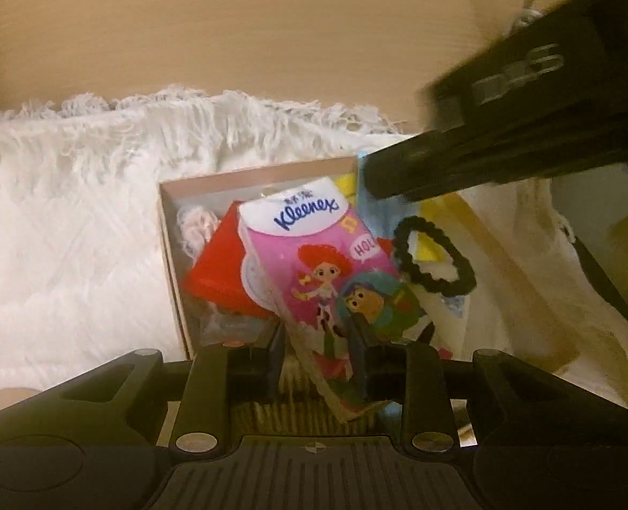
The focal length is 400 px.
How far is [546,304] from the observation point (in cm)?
20.4

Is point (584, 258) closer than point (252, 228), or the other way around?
point (252, 228)

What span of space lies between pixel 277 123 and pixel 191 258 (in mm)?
117

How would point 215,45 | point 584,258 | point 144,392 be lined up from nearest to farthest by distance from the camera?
point 144,392
point 215,45
point 584,258

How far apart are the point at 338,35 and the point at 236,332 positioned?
230 mm

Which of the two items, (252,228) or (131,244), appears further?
(131,244)

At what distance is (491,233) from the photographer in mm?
242

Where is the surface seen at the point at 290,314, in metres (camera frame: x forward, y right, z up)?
(0.167, -0.010, -0.025)

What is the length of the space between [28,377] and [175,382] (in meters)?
0.185

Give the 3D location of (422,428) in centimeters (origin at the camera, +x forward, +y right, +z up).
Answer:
(6.7, 2.0, -3.2)

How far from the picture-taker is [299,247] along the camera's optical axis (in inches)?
7.21

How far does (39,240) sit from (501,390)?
26.8cm

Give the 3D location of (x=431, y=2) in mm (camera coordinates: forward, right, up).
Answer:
(266, 95, 202)

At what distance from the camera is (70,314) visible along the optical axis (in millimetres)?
229

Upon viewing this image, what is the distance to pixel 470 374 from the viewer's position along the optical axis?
90mm

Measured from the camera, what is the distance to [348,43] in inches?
11.04

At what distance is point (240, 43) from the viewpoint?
25.9cm

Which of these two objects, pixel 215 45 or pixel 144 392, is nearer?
pixel 144 392

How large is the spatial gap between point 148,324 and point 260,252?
10.8 cm

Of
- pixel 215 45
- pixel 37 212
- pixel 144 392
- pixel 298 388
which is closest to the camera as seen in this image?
pixel 144 392

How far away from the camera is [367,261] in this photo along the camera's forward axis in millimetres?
184

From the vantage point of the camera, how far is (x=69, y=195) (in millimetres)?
226

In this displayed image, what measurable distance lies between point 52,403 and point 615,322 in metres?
0.323
